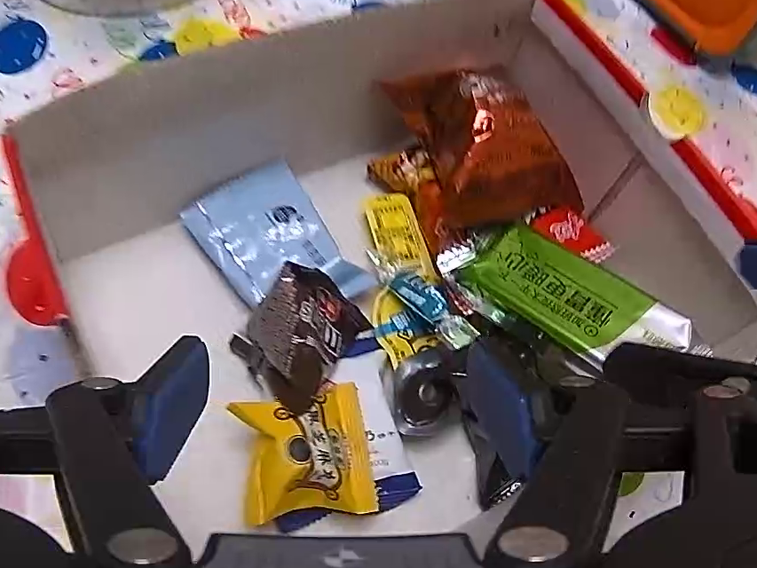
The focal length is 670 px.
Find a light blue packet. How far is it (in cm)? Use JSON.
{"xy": [258, 231], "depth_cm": 32.5}
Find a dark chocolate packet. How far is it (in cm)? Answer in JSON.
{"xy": [303, 328], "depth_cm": 26.8}
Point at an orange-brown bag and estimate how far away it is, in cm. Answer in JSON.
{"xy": [480, 142], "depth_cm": 30.2}
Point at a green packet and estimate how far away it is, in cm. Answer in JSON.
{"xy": [560, 293], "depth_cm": 27.9}
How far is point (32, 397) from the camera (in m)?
0.278
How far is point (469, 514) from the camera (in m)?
0.278
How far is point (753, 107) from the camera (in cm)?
46.1
